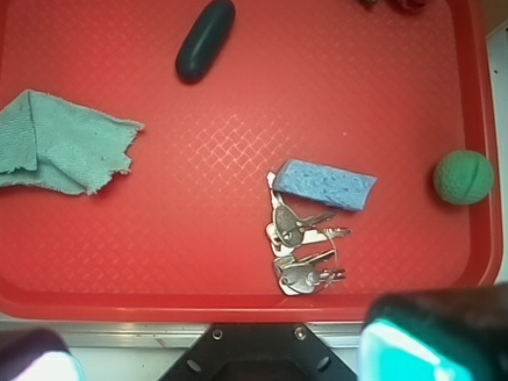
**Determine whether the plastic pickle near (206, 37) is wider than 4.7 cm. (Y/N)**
N

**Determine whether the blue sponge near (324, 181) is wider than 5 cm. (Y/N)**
N

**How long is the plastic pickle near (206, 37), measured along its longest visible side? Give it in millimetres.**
roughly 70 mm

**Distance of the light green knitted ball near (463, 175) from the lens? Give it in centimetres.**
roughly 26.1 cm

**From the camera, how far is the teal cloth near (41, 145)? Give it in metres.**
roughly 0.275 m

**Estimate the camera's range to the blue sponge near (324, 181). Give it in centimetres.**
roughly 27.0 cm

